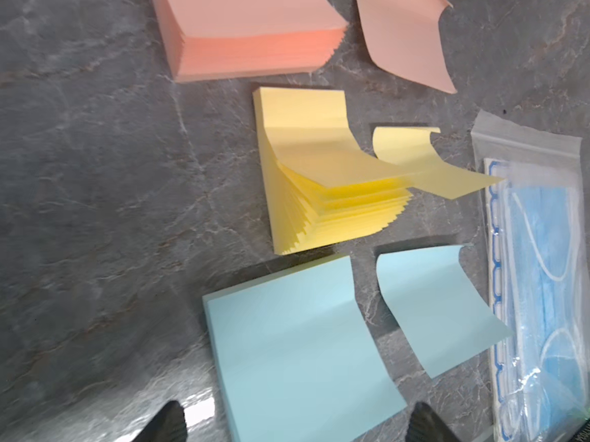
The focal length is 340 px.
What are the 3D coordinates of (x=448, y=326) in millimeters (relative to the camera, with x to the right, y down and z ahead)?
(92, 60, 204)

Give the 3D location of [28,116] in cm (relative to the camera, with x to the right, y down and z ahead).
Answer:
(-9.8, -3.6, 12.4)

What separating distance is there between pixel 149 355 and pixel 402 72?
0.653 feet

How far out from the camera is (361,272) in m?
0.20

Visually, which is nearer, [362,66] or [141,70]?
[141,70]

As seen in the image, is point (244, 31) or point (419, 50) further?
point (419, 50)

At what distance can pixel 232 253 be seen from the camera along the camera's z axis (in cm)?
15.9

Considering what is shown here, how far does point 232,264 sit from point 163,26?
10.1 cm

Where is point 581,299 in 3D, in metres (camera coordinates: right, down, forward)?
(0.246, 0.064, 0.295)

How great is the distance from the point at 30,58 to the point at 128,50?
0.113 ft

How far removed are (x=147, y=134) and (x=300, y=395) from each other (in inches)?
4.92

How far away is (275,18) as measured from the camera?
147 mm

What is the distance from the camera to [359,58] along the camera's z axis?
202 mm

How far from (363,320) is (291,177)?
0.312 ft

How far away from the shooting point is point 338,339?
0.550 ft

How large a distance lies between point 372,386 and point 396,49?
18.1 centimetres

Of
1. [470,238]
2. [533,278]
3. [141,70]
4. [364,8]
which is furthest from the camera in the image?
[533,278]

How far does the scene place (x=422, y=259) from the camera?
0.22 metres

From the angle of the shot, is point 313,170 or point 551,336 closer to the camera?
point 313,170

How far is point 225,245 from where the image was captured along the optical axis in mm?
158

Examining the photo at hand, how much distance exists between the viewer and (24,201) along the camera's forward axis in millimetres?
122

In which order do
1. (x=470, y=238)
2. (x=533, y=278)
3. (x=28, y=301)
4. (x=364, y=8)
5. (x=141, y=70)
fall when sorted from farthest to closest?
1. (x=533, y=278)
2. (x=470, y=238)
3. (x=364, y=8)
4. (x=141, y=70)
5. (x=28, y=301)

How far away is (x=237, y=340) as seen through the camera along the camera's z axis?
0.15 m
